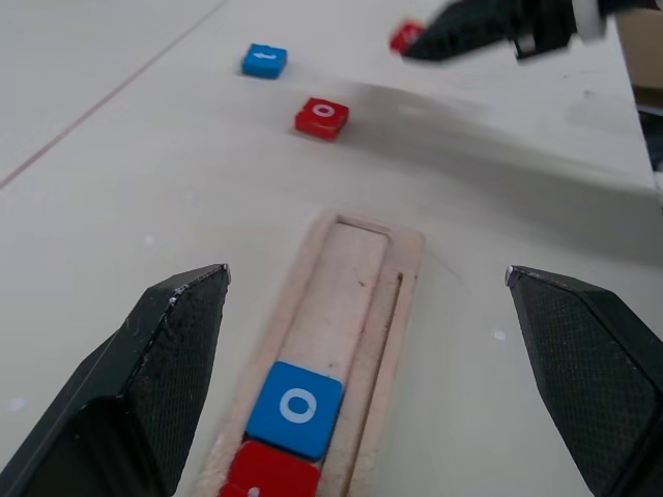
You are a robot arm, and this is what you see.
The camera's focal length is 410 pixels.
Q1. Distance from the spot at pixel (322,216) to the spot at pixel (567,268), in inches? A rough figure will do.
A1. around 5 in

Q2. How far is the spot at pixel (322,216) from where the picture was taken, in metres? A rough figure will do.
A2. around 0.23 m

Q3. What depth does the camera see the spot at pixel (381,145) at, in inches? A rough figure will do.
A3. around 11 in

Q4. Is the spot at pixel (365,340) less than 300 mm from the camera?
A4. yes

